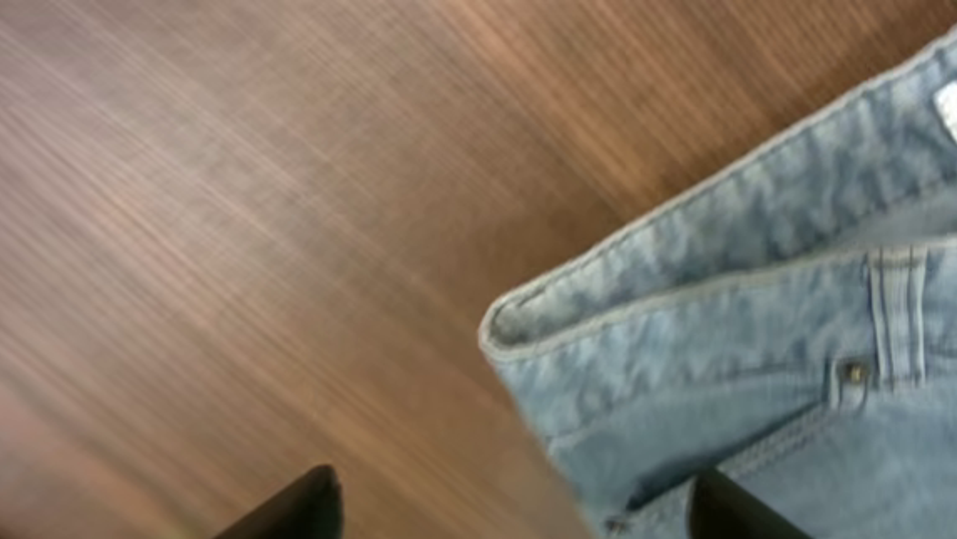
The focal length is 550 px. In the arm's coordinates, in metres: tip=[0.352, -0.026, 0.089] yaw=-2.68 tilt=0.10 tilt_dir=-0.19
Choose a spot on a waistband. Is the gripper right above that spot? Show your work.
Waistband: at (706, 298)
Where the gripper would land: (539, 296)
Gap right in the picture ≈ 0.051 m
Gap up in the picture ≈ 0.007 m
Picture right, in the arm's axes = (cos(yaw), sin(yaw)) = (cos(-2.68), sin(-2.68)) = (-0.895, -0.445)
Picture up, in the arm's axes = (-sin(yaw), cos(yaw)) = (0.445, -0.895)
Move = gap right × picture right + gap up × picture up = 0.051 × (-0.895, -0.445) + 0.007 × (0.445, -0.895) = (-0.043, -0.029) m
Goal = tip + move = (0.352, -0.026) + (-0.043, -0.029) = (0.309, -0.055) m
Length of the move = √((-0.043)² + (-0.029)²) = 0.052 m
Lined up (within 0.02 m)? 0.052 ≥ 0.02, so no
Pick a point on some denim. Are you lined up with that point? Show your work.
Denim: at (792, 337)
Where the gripper would land: (539, 296)
Gap right in the picture ≈ 0.080 m
Gap up in the picture ≈ -0.006 m
Picture right, in the arm's axes = (cos(yaw), sin(yaw)) = (cos(-2.68), sin(-2.68)) = (-0.895, -0.445)
Picture up, in the arm's axes = (-sin(yaw), cos(yaw)) = (0.445, -0.895)
Move = gap right × picture right + gap up × picture up = 0.080 × (-0.895, -0.445) + (-0.006) × (0.445, -0.895) = (-0.074, -0.030) m
Goal = tip + move = (0.352, -0.026) + (-0.074, -0.030) = (0.278, -0.056) m
Length of the move = √((-0.074)² + (-0.030)²) = 0.080 m
Lined up (within 0.02 m)? 0.080 ≥ 0.02, so no
